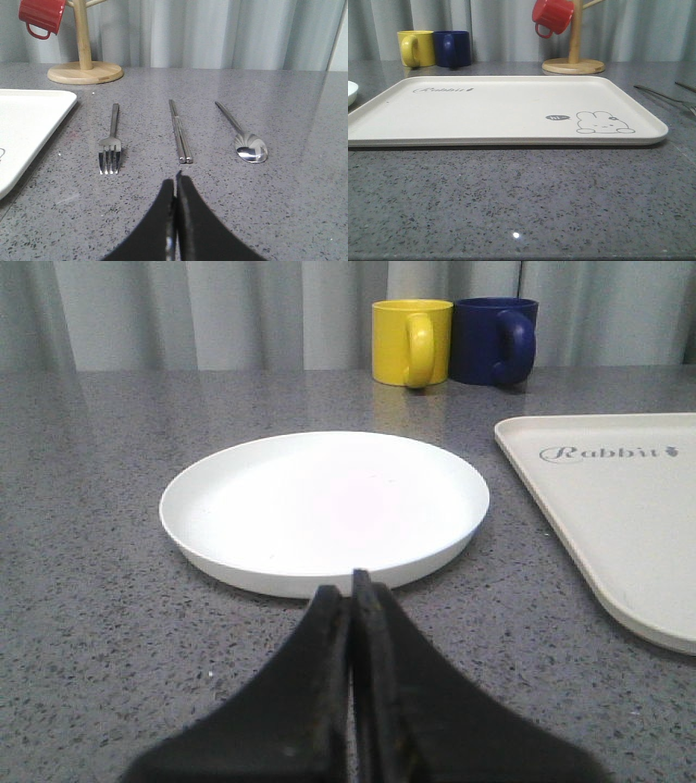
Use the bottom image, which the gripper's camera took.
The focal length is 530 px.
From the lens, the white plate located at (x=324, y=506) is about 33.3 centimetres away.
From the lens, the point at (x=395, y=737) is about 7.0 centimetres away.
From the lens, the point at (x=443, y=470) is about 34.7 centimetres away.
From the lens, the point at (x=148, y=350) is about 68.7 centimetres away.
From the lens, the point at (x=353, y=754) is about 19.2 centimetres away.
From the lens, the point at (x=622, y=284) is about 61.8 centimetres away.
